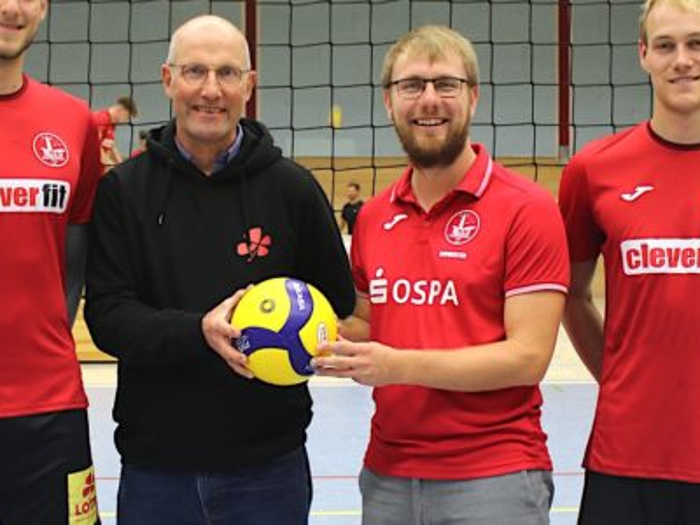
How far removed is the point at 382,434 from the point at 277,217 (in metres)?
0.50

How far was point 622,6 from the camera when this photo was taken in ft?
47.0

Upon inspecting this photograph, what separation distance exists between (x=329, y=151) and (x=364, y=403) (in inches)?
321

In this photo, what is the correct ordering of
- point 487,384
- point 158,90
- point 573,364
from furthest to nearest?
1. point 158,90
2. point 573,364
3. point 487,384

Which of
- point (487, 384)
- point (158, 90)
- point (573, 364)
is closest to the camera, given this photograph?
point (487, 384)

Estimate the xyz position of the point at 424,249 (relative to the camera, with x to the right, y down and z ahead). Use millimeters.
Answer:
(150, -27, 2254)

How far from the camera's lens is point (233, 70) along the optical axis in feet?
7.53

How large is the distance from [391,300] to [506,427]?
34cm

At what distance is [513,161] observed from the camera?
47.8 feet

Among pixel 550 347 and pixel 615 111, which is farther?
pixel 615 111

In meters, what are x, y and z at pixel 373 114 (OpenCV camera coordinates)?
(0.31, -1.94, 14.60)

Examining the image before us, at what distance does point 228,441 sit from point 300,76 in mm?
12633

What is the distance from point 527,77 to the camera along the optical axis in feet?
47.9

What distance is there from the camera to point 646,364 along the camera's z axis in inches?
91.9

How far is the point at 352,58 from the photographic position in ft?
47.6

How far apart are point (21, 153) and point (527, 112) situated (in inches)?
509

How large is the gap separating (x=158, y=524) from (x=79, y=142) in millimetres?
861

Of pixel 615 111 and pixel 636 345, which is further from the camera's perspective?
pixel 615 111

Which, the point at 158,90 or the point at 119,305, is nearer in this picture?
the point at 119,305

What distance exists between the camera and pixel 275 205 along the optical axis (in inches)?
92.1

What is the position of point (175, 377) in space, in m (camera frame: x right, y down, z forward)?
(-0.36, 0.24, 2.31)

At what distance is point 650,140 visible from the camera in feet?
7.91

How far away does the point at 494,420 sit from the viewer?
2201mm
